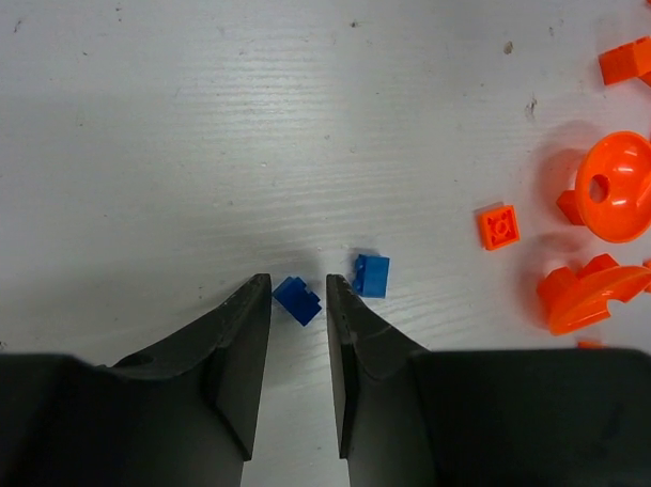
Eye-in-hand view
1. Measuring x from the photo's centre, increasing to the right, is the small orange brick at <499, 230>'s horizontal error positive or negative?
positive
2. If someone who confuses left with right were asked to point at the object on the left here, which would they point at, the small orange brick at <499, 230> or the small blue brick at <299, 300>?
the small orange brick
